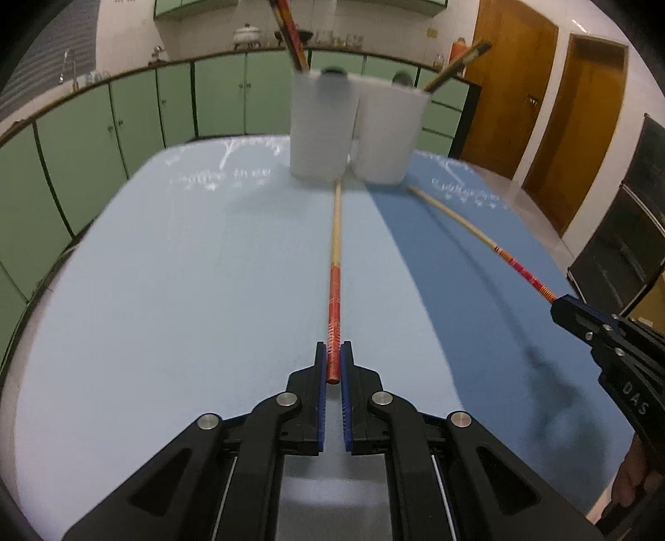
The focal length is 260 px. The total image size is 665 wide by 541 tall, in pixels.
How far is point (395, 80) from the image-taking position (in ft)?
0.75

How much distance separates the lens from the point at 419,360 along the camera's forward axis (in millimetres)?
141

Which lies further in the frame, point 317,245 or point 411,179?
point 411,179

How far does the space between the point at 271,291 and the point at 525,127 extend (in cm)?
289.4

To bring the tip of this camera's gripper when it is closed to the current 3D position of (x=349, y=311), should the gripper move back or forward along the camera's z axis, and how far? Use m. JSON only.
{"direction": "forward", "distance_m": 0.029}

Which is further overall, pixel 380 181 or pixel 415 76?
pixel 415 76

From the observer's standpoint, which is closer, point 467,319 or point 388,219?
point 467,319

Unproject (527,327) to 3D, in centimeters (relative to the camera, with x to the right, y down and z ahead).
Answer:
(16.5, 3.7, 16.7)

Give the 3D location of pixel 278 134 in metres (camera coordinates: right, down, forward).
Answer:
(-0.411, -1.128, 1.673)

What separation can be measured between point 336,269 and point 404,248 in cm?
7.2

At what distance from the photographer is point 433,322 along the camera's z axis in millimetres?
161

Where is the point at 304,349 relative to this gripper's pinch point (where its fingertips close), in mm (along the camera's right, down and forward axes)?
(-16, 2, 8)

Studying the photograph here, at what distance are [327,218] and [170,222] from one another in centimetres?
14.9

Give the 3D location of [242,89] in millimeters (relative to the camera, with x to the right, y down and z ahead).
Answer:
(-665, -1428, 1390)

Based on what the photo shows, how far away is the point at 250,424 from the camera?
6.6cm

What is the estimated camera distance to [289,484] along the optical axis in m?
0.09

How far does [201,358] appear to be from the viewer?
0.413 feet

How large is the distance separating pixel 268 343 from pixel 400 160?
9.69 inches

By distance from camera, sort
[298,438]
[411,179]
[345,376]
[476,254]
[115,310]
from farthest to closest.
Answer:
[411,179]
[476,254]
[115,310]
[345,376]
[298,438]

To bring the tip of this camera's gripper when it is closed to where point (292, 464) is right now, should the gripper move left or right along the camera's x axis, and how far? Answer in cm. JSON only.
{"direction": "left", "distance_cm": 1.9}

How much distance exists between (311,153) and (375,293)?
0.17 meters

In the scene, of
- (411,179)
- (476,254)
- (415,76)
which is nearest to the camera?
(476,254)

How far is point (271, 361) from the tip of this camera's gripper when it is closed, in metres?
0.03

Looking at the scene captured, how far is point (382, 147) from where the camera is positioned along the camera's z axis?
0.25 metres

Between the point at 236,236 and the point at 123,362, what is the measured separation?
12.9 cm

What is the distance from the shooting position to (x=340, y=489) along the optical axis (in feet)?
0.30

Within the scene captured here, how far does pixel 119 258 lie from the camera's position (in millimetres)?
163
